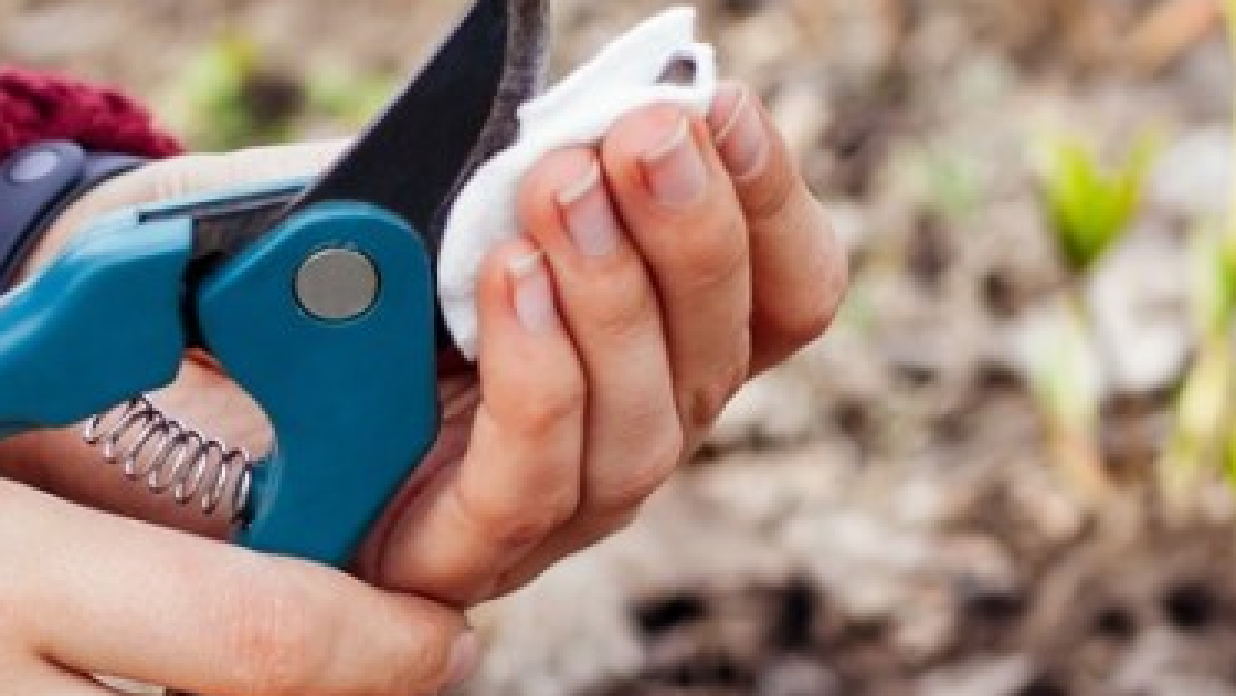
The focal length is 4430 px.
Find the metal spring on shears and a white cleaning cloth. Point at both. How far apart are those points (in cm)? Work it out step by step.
Metal spring on shears: pixel (173, 459), depth ≈ 68.2 cm
White cleaning cloth: pixel (568, 124), depth ≈ 62.9 cm
Offset across the image ≈ 7.8 cm
Depth offset = 68.2 - 62.9 = 5.3 cm
Straight-line distance = √(offset across the image² + depth offset²) = √(7.8² + 5.3²) = 9.4 cm
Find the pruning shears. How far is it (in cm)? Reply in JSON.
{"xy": [250, 306], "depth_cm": 64.1}
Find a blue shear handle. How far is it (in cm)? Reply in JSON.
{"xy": [38, 346], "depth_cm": 63.5}
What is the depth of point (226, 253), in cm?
64.3
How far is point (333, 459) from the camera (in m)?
0.66
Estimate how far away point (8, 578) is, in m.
0.62
